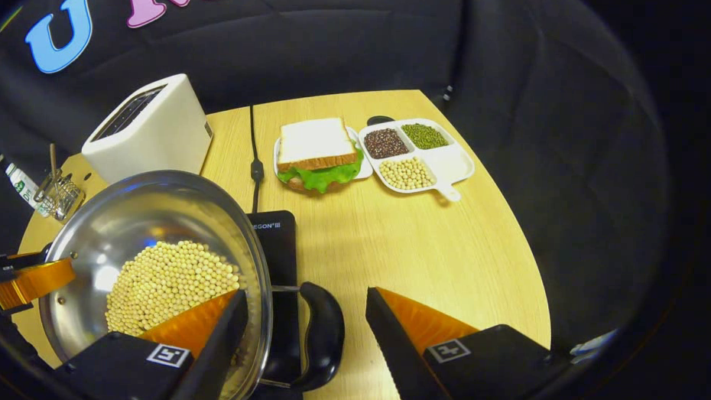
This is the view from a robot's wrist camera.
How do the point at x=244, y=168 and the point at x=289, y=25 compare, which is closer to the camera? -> point at x=244, y=168
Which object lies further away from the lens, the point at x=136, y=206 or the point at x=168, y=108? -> point at x=168, y=108
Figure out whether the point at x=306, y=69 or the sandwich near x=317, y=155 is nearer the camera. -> sandwich near x=317, y=155
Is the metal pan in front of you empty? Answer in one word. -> No
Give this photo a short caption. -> Robot gripper over a kitchen-themed table
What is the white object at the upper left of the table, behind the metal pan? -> A white toaster
